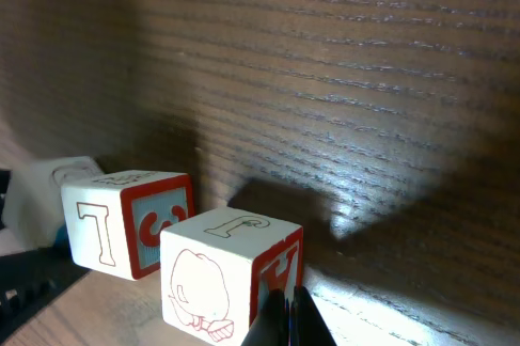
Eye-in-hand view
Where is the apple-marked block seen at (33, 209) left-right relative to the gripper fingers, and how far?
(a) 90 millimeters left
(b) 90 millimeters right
a
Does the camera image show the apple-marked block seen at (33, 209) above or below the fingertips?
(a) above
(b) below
a
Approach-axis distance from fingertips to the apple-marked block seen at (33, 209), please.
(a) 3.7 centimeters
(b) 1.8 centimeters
a
